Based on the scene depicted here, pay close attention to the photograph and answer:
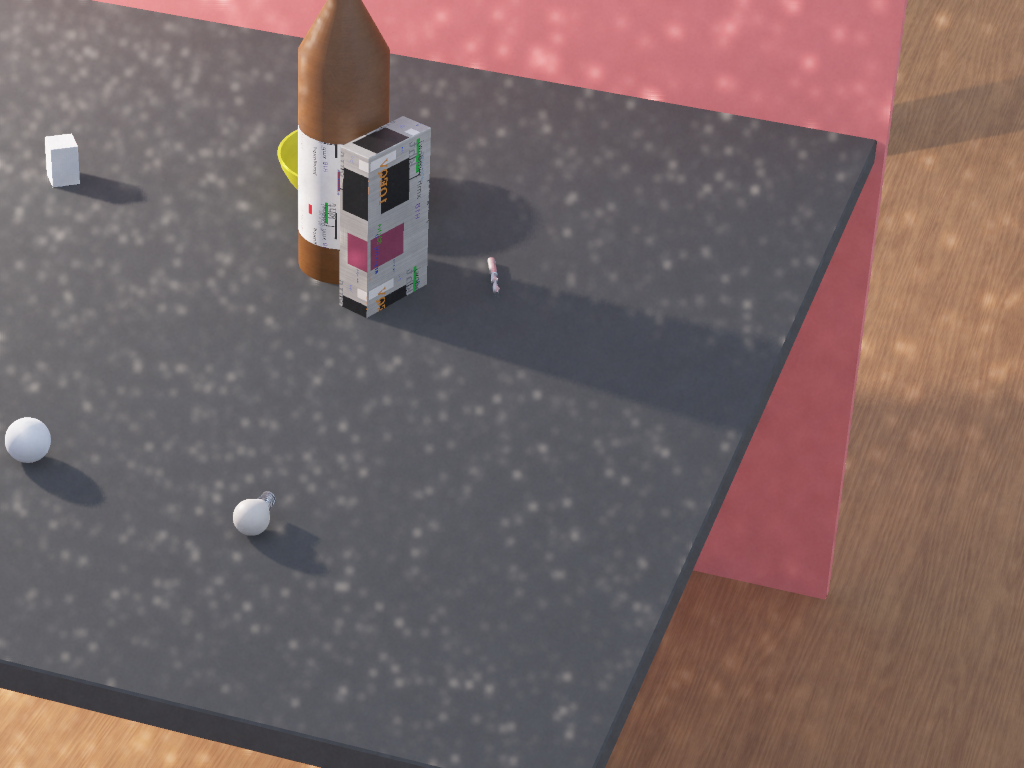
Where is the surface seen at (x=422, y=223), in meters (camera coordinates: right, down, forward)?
(-0.087, -0.156, 2.542)

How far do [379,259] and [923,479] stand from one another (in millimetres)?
1196

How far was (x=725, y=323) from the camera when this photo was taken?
2.549 meters

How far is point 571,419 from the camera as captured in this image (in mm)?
2394

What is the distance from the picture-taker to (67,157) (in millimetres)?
2712

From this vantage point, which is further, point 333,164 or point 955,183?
point 955,183

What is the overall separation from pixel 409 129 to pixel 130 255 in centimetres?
33.0

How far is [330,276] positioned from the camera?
8.457 feet

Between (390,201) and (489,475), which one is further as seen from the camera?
(390,201)

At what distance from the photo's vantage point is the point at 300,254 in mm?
2596

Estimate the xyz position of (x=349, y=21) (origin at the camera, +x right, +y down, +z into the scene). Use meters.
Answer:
(-0.153, -0.340, 2.453)

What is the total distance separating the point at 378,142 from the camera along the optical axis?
2.463 meters

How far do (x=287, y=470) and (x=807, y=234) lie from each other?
2.245 ft

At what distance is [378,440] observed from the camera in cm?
235.2

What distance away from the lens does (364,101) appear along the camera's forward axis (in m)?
2.480

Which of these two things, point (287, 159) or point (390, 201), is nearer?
point (390, 201)

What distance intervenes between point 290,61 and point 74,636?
3.527ft
